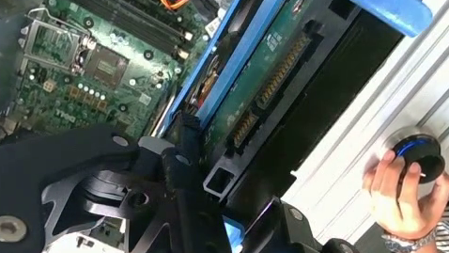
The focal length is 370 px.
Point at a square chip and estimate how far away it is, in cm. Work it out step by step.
Position in the image: (107, 66)
Opposite edges: (90, 58), (122, 74)
Size in the image = √((122 − 90)² + (74 − 58)²) = 36 px
Physical size ≈ 4.1 cm
Depth = focal length × physical size ÷ size in the image = 370 × 4.1 ÷ 36 = 42.1 cm
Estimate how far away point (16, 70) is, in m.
0.44
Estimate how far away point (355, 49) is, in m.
0.11
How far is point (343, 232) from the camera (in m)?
0.59
